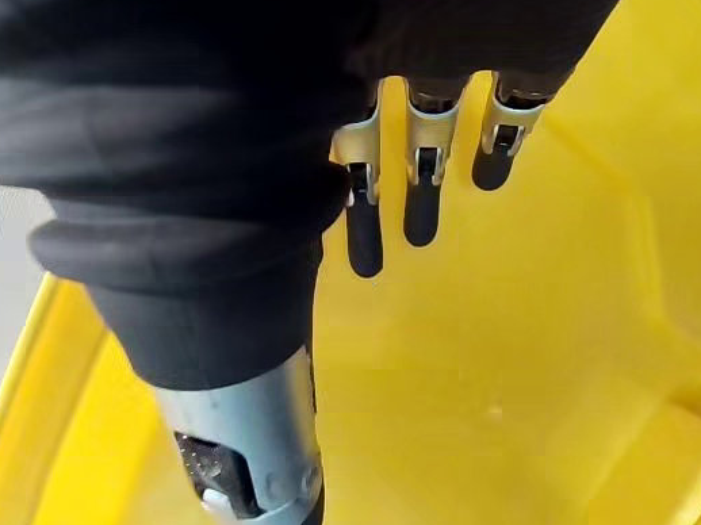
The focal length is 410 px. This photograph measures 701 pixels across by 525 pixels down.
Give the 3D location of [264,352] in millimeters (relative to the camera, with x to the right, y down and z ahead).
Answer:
(-13, 14, 62)

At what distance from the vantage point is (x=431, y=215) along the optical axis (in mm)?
166

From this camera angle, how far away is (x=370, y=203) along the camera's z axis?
0.150 meters

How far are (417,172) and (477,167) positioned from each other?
24 millimetres

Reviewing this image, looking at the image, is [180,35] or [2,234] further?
[2,234]

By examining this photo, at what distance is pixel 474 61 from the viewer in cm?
7.2

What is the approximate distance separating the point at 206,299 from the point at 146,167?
0.018 m

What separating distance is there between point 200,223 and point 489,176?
129 millimetres

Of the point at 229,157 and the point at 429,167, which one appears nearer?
the point at 229,157

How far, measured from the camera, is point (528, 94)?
0.357 ft

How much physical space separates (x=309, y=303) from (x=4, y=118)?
4.4 centimetres

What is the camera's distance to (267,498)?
0.072 m

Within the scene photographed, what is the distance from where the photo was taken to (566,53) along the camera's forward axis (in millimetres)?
76

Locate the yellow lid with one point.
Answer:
(548, 343)

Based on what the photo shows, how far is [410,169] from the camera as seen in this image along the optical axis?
15.6 centimetres

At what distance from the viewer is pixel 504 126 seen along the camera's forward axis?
13.2 cm

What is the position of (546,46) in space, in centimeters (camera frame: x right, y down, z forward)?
(3.4, -3.8, 7.2)
